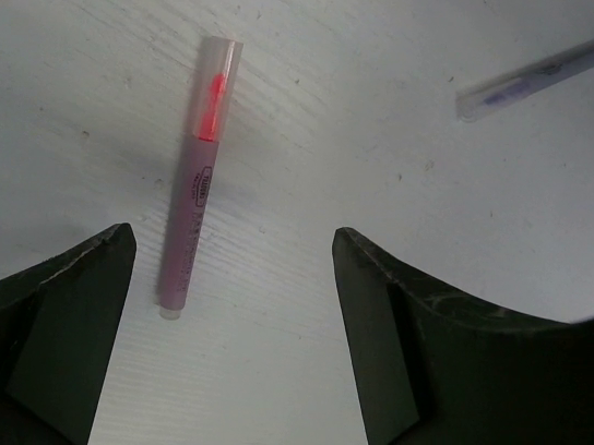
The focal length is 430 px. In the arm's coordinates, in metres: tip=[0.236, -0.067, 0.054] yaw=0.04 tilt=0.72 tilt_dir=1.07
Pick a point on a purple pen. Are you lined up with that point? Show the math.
Purple pen: pixel (223, 52)
Where the gripper would land, going straight down: (201, 206)
Offset right in the image ~ 0.010 m
Offset up in the image ~ 0.062 m
Image right, in the arm's axes = (cos(yaw), sin(yaw)) = (cos(0.04), sin(0.04)) = (0.999, 0.040)
Image up, in the arm's axes = (-sin(yaw), cos(yaw)) = (-0.040, 0.999)
Move = offset right * image right + offset up * image up = 0.010 * (0.999, 0.040) + 0.062 * (-0.040, 0.999) = (0.008, 0.062) m
Target = tip + move = (0.236, -0.067) + (0.008, 0.062) = (0.244, -0.005) m
Length of the move = sqrt(0.008**2 + 0.062**2) = 0.063 m
Lined up (within 0.02 m)? 0.063 >= 0.02, so no
